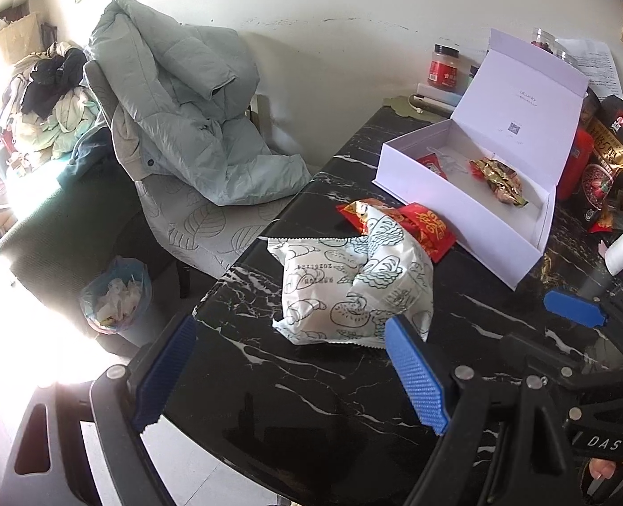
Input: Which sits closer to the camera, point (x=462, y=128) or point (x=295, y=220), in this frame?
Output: point (x=295, y=220)
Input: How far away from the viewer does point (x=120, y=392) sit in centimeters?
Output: 5.8 cm
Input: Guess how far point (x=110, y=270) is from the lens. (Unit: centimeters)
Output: 74.4 cm
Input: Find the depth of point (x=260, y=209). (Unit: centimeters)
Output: 70.9 cm
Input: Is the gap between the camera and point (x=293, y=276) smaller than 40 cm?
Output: yes
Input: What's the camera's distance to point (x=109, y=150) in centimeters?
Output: 59.6 cm
